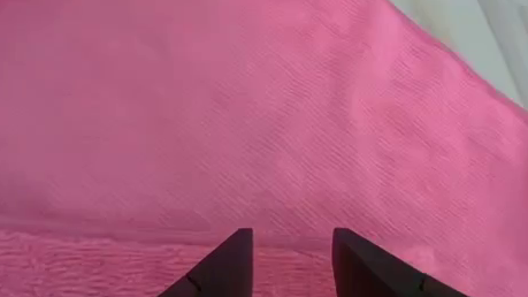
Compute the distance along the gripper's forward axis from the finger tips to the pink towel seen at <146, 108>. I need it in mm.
54 mm in the pointing direction.
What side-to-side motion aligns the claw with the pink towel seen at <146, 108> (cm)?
Something like 5.8 cm to the left.
